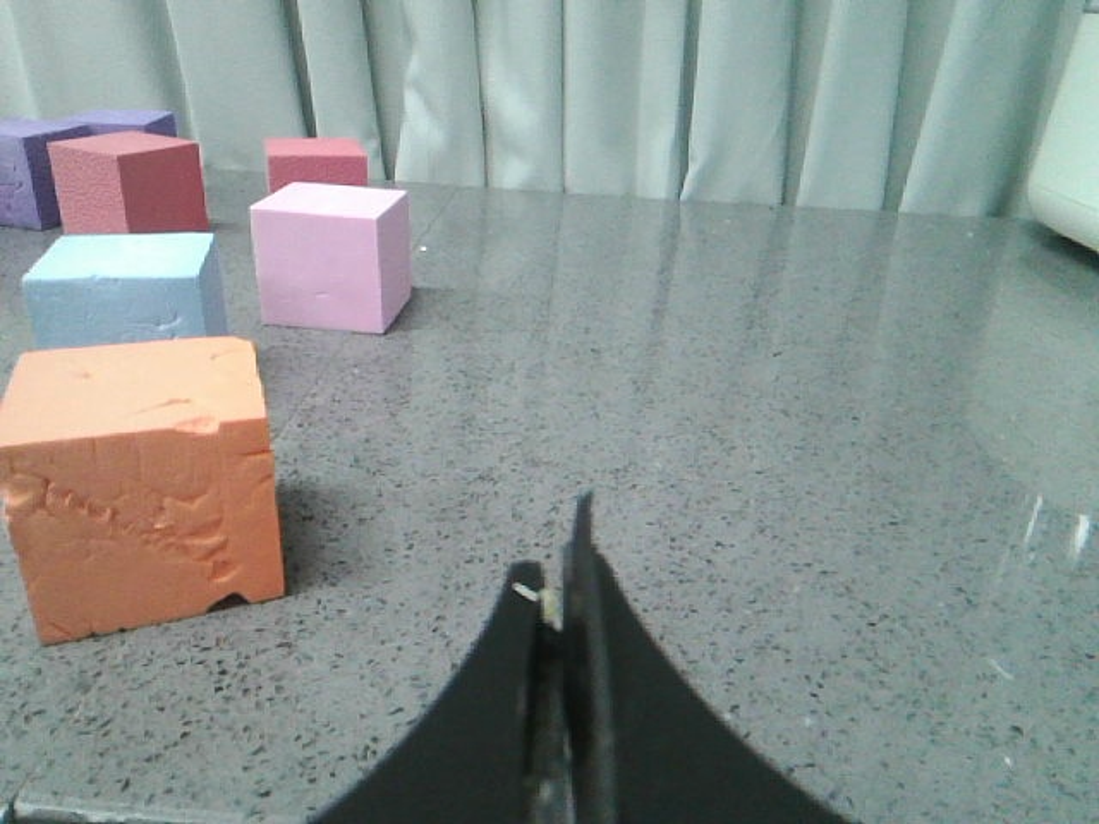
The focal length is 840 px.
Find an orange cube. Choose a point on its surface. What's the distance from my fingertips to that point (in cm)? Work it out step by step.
Where the fingertips would meet: at (565, 624), depth ≈ 11.7 cm
Orange cube: at (139, 481), depth ≈ 21.5 cm
Forward = object depth - fingertip depth = 21.5 - 11.7 = 9.8 cm
Right of the fingertips ≈ -10.5 cm
Down from the fingertips ≈ -0.9 cm
Total distance = sqrt(forward^2 + right^2 + down^2) = sqrt(9.8^2 + (-10.5)^2 + (-0.9)^2) = 14.4 cm
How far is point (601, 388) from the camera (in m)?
0.38
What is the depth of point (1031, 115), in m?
0.71
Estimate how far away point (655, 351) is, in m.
0.43
